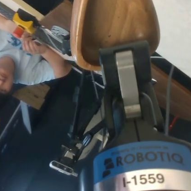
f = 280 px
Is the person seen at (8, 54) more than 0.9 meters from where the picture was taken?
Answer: Yes.
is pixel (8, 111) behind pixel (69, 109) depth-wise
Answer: Yes.
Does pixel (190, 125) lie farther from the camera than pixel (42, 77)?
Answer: No.
